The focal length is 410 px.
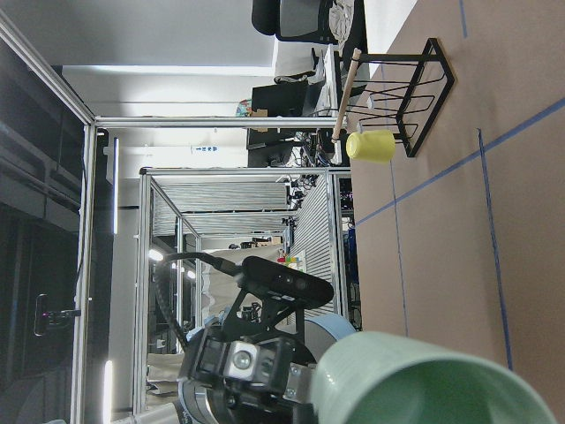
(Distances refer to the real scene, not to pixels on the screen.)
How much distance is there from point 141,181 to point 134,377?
939 mm

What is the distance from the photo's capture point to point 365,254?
1352mm

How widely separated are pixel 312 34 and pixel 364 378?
3458 millimetres

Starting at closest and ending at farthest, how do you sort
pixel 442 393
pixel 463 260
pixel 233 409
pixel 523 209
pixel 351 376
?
pixel 351 376, pixel 442 393, pixel 233 409, pixel 523 209, pixel 463 260

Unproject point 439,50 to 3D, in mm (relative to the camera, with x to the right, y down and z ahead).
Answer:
(303, -311, 793)

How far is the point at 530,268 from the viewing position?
565 millimetres

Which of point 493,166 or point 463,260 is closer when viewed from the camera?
point 493,166

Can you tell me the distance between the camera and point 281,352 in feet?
0.73

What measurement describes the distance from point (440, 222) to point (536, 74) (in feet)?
1.15

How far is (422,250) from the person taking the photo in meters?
0.92

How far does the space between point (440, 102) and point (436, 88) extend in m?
0.04

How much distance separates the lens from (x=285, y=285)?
0.34m

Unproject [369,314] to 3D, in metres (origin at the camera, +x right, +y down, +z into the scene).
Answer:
(0.279, 0.336, 1.326)

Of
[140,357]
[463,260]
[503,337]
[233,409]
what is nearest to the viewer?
[233,409]

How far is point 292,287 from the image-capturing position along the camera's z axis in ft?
1.13

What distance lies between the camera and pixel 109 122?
1.43 metres

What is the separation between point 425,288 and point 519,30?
1.779 feet

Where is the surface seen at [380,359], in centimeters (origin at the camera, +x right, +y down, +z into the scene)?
(4.4, 6.8, 18.7)

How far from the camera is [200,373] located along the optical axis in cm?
24.5

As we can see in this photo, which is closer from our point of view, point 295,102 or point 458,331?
point 458,331

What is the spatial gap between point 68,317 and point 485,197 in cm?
123.9

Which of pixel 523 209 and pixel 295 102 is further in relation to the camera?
pixel 295 102

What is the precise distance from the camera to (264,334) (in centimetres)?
33.1
